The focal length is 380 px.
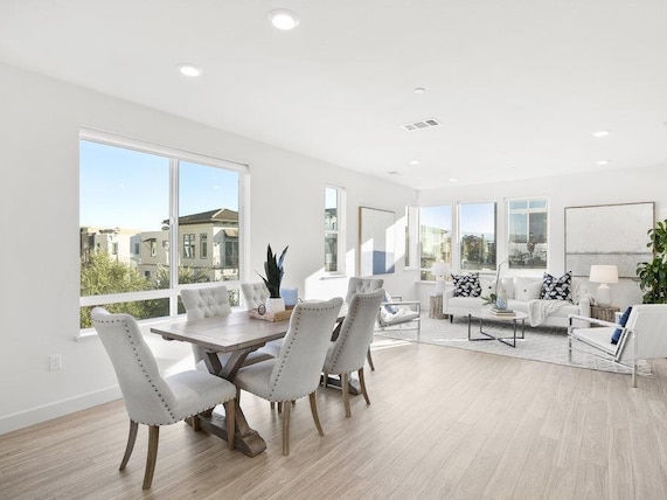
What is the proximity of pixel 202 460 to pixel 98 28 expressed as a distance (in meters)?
2.69

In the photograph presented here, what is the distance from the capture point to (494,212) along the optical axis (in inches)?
287

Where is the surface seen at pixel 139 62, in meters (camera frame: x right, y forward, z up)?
(-1.38, 2.76, 1.33)

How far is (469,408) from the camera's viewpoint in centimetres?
309

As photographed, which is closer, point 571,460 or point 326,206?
point 571,460

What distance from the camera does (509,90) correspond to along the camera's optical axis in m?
3.07

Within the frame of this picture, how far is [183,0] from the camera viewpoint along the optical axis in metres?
2.06

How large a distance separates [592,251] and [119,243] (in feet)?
22.4

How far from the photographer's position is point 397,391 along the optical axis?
3457 mm

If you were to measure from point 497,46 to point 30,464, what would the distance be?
3.89 meters

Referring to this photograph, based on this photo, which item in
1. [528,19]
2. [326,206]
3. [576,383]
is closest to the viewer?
[528,19]

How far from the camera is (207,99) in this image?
3.41 metres

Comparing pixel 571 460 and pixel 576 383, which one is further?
pixel 576 383

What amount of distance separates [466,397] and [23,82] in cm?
431

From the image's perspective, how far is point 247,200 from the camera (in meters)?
4.56

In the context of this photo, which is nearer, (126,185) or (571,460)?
(571,460)

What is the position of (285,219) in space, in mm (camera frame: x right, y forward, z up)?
(-621, 5022, 406)

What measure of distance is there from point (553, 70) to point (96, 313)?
3341mm

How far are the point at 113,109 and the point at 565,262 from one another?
6.85 metres

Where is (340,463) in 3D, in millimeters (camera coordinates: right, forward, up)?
(45, 2310, -1293)

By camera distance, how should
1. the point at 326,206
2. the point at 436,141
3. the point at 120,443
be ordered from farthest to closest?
the point at 326,206 > the point at 436,141 > the point at 120,443

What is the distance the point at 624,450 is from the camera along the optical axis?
2.40m

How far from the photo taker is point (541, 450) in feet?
7.94
